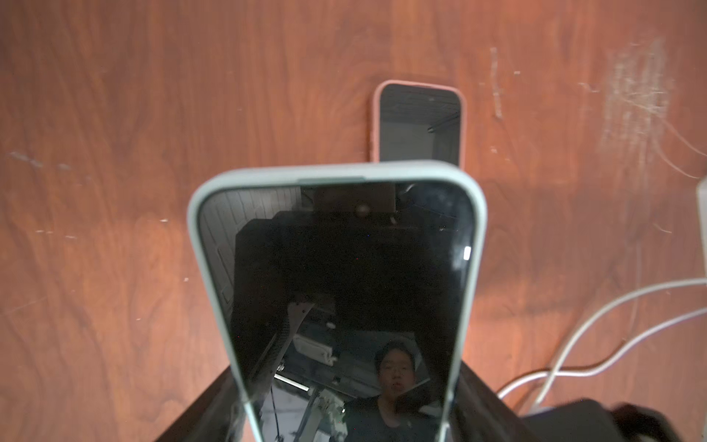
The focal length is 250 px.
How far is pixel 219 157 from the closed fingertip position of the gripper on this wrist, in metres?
0.14

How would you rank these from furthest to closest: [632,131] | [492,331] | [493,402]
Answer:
[632,131]
[492,331]
[493,402]

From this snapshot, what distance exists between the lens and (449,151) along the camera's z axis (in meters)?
0.19

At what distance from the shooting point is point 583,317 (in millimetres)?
275

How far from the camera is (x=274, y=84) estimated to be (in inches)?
6.31

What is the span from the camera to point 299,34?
0.16 m

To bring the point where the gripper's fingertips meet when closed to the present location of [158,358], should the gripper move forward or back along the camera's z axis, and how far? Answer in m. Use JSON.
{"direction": "forward", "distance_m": 0.061}

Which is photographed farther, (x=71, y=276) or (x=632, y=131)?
(x=632, y=131)

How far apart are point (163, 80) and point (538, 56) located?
0.29 meters

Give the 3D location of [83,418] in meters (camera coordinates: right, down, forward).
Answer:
(-0.159, 0.108, 0.147)

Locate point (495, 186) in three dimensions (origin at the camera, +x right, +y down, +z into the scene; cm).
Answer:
(13.2, -3.3, 22.2)

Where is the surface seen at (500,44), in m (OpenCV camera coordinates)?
(0.128, -0.143, 0.208)

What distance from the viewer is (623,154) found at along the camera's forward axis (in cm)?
26.7

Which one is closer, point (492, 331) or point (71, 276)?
point (71, 276)

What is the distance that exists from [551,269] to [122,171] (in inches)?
14.28

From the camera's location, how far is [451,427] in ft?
0.27

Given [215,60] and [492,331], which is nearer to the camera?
[215,60]

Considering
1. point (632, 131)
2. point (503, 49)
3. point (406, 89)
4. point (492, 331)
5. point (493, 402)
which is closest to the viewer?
point (493, 402)

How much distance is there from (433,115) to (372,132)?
49mm

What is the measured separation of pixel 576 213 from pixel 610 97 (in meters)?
0.12

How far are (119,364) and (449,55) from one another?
303mm

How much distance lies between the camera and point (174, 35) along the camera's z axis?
142 mm

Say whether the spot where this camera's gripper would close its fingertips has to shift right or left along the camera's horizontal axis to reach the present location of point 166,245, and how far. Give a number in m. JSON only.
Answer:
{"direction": "left", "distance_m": 0.111}

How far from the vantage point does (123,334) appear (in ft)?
0.49

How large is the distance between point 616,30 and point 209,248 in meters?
0.40

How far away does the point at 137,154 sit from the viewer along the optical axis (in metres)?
0.14

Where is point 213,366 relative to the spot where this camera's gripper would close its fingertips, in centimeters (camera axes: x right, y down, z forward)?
(-9.1, 3.8, 7.1)
